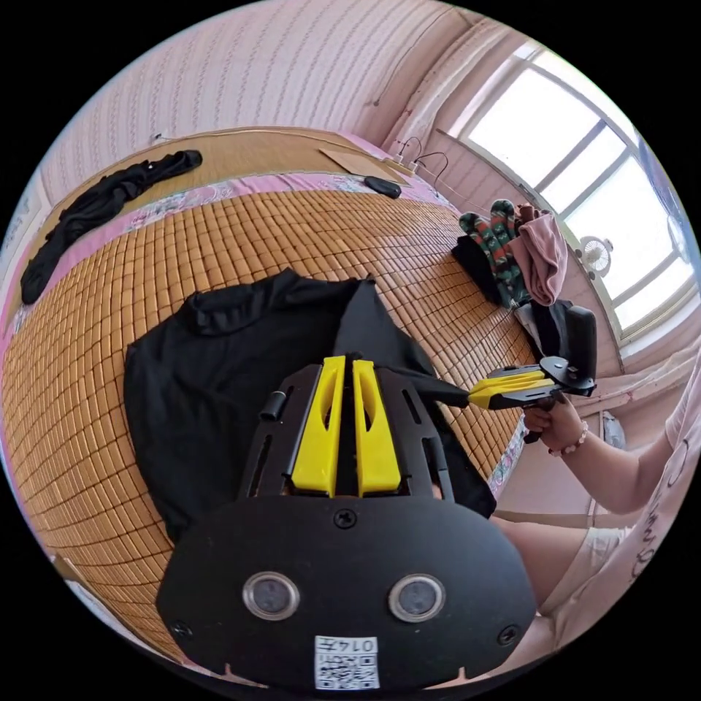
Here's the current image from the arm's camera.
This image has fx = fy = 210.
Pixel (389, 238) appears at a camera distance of 55.1cm.
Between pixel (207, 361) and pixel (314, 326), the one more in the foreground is pixel (207, 361).
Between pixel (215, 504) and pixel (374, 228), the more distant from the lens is pixel (374, 228).
